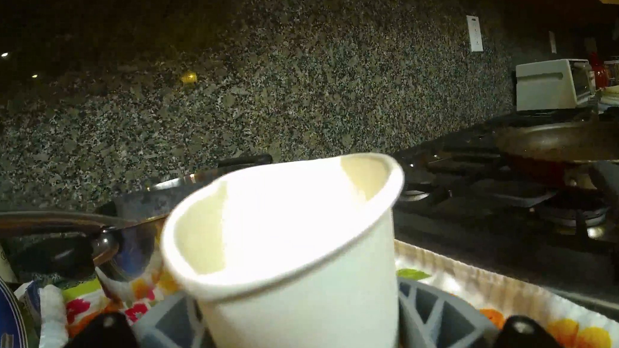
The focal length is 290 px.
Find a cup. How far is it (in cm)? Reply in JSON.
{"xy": [298, 332], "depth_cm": 6.5}
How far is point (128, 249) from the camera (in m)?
0.21
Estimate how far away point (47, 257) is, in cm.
16.0
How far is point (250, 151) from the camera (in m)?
0.52
